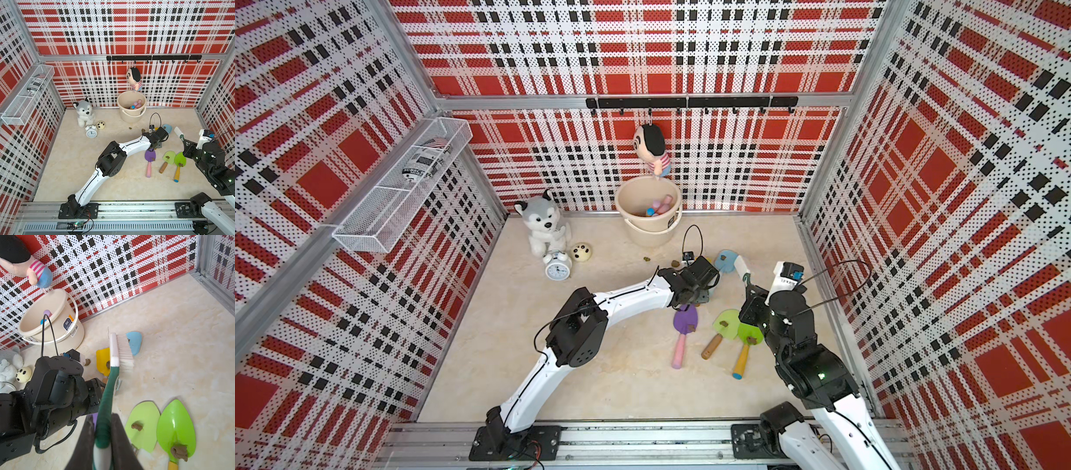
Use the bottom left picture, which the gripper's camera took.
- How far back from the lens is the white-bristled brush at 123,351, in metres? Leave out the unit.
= 0.176
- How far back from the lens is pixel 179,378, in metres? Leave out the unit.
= 0.359
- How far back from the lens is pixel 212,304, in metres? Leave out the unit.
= 0.442
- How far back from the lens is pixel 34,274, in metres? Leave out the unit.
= 0.397
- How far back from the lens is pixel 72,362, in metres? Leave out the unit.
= 0.222
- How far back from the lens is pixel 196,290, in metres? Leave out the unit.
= 0.492
